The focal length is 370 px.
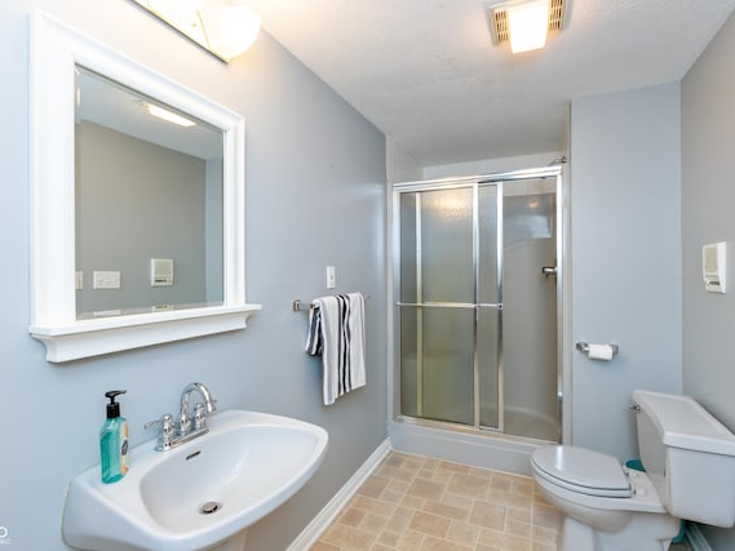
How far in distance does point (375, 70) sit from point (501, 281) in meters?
1.54

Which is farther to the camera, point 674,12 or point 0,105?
point 674,12

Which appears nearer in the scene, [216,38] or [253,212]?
[216,38]

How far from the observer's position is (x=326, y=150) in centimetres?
192

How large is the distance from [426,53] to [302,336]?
1397mm

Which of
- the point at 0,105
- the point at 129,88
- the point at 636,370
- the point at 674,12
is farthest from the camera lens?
the point at 636,370

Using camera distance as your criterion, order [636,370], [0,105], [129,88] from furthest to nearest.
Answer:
[636,370] → [129,88] → [0,105]

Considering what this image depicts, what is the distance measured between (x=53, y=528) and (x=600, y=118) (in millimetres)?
2711

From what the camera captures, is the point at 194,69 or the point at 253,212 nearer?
the point at 194,69

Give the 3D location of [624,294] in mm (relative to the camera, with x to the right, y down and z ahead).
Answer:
(1393, 105, 1905)

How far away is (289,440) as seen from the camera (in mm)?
1222

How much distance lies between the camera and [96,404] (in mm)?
968

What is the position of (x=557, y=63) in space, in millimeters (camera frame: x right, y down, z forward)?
(900, -1000, 1680)

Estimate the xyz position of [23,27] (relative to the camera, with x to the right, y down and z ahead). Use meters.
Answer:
(-0.76, -0.55, 0.85)

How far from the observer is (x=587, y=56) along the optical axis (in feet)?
5.28

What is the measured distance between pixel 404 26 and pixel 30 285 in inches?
58.2

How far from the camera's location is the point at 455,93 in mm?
1976

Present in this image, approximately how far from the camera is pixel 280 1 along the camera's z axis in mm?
1332

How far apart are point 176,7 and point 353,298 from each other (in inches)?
52.2

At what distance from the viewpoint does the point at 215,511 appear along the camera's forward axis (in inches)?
42.1

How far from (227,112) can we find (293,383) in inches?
44.6

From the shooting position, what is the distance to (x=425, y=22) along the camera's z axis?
1421 millimetres

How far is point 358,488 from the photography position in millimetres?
2198
